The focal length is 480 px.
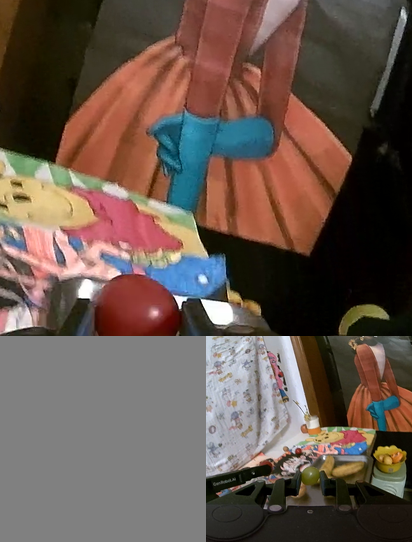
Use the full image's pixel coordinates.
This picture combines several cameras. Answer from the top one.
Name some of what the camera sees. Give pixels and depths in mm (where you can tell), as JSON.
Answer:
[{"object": "round red fruit", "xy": [137, 324], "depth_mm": 133}, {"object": "metal tray", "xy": [212, 313]}, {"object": "framed painting", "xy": [260, 9], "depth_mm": 887}]

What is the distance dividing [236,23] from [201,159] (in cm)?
27.7

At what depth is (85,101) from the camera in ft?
2.890

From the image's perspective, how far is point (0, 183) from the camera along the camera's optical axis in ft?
1.895

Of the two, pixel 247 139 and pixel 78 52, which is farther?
pixel 247 139

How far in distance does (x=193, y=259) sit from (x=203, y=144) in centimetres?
46.7

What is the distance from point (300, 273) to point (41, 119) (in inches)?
25.90

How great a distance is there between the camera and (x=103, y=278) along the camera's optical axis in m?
0.437

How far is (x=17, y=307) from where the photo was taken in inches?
13.70

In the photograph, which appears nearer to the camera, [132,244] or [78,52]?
[132,244]

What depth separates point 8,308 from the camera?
0.343 m

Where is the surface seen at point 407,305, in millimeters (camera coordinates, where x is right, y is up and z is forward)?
(405, -259, 843)

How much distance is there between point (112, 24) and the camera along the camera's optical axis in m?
0.851

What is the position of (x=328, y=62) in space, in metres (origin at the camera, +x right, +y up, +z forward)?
(0.255, 0.217, 0.937)

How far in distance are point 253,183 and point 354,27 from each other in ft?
1.293

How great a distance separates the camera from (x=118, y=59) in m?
0.871

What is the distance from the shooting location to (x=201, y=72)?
90.2cm

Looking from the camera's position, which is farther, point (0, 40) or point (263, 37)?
point (263, 37)
